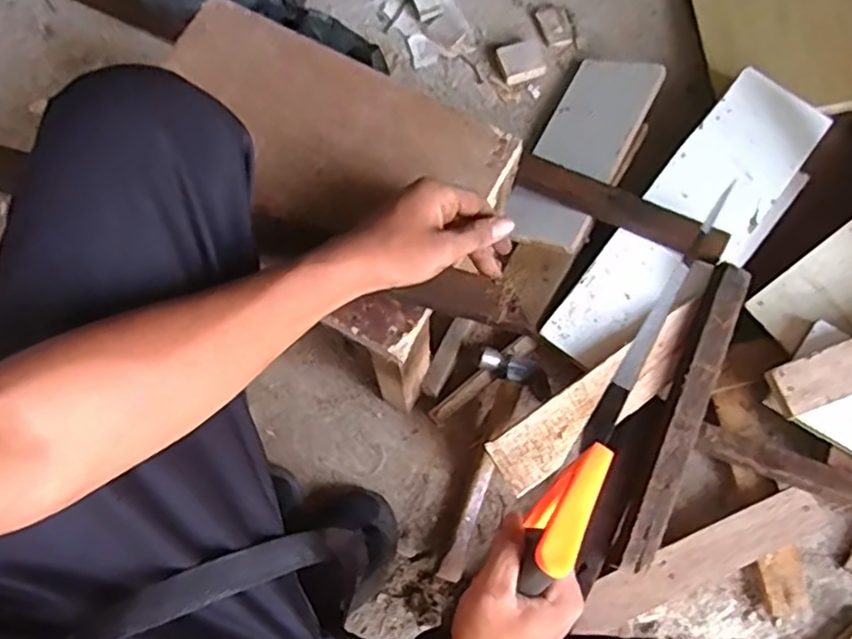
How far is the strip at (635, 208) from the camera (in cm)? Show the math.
Endpoints: (519, 168), (722, 252)
True size: about 24.1 cm
Apparent size = sqrt((722 - 519)^2 + (252 - 168)^2) = 220 px
Focal length: about 670 px
Distance = focal length * true size / apparent size = 670 * 24.1 / 220 = 73.4 cm
